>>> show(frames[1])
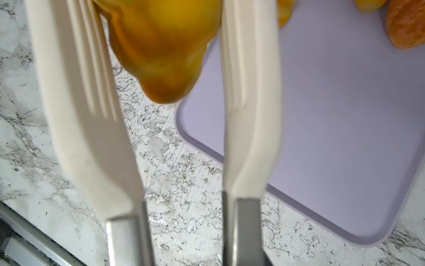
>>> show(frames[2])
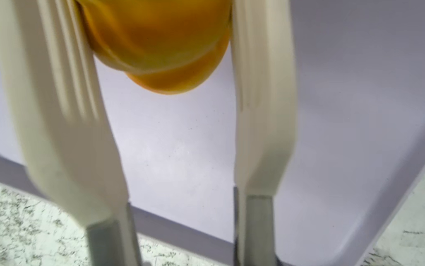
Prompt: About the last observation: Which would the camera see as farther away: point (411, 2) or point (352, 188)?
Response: Point (352, 188) is further away.

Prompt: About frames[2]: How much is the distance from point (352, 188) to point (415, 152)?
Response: roughly 0.041 m

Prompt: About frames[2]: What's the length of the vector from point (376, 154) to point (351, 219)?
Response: Somewhere around 0.046 m.

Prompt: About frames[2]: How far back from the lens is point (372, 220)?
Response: It's roughly 0.192 m from the lens.

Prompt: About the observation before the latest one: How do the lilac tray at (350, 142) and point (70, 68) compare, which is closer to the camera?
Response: Point (70, 68) is closer.

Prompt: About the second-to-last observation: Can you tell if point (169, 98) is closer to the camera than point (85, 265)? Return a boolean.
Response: true

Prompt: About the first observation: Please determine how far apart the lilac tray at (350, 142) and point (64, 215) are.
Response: About 0.368 m apart.

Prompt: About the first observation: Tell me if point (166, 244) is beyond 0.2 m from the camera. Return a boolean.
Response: true

